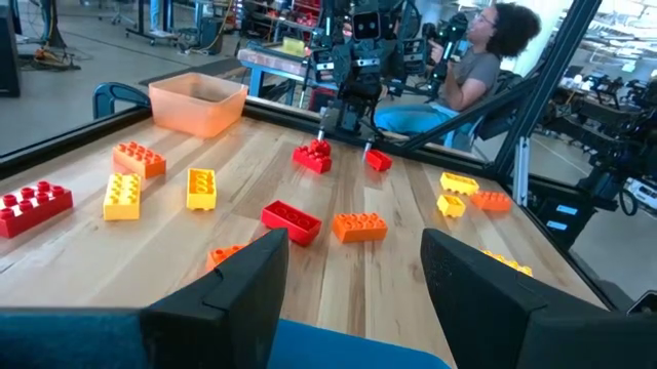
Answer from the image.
- Once the photo is flipped left to right, which side of the frame holds the red block at 37,203, right or left?
- right
- Supposing the image were spun a quarter turn four times, would the red block at 37,203 lie to the left or right of the orange two-by-four block at 361,227?
- left
- Would a small rightward step of the gripper, as seen by the wrist camera, shrink its side-to-side gap to the yellow block at 121,195?
- no
- If the orange two-by-four block at 361,227 rolls and bumps the yellow block at 121,195, does the yellow block at 121,195 get pushed left or right as the camera sees it?
- left
